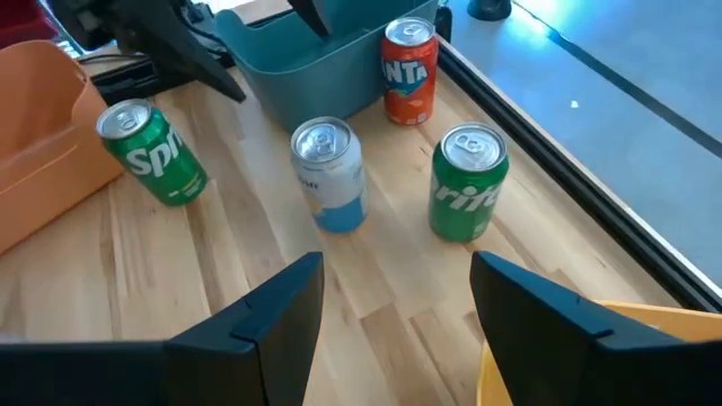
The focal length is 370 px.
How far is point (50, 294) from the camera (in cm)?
39.9
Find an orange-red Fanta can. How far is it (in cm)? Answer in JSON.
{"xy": [408, 71], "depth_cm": 41.3}
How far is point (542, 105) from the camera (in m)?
1.668
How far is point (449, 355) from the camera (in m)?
0.334
